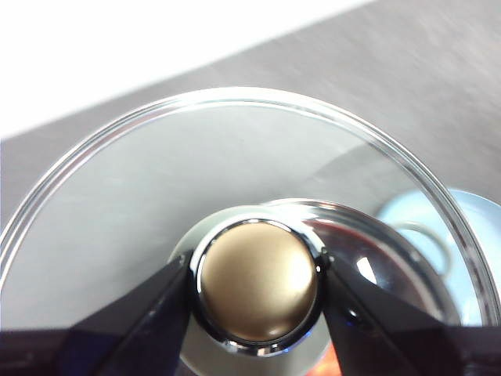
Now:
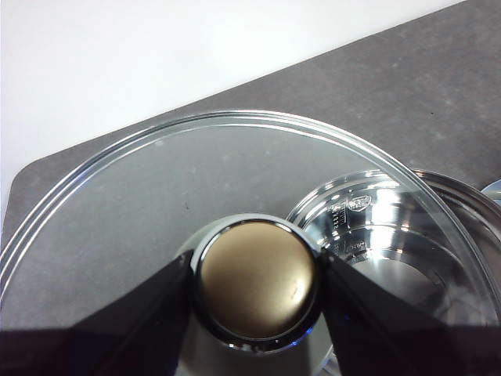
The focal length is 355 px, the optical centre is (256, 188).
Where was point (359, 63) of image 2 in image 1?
[261, 70]
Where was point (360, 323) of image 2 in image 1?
on the gripper
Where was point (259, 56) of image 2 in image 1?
[150, 60]
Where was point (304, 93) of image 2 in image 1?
hidden
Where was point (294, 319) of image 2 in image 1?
moved
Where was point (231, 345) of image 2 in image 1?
moved
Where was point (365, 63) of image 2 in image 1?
[267, 69]
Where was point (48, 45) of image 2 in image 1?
out of view
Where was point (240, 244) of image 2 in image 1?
moved
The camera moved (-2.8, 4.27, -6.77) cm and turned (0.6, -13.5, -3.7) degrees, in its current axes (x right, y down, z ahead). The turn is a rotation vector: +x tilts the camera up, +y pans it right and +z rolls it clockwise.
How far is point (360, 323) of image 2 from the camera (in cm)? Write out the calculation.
Same point in image 1: it moves with the camera, so can't triangulate
Depth by eye ≈ 8.8 cm
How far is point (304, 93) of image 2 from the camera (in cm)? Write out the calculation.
Same point in image 1: hidden, so can't triangulate
Depth by eye ≈ 75.9 cm
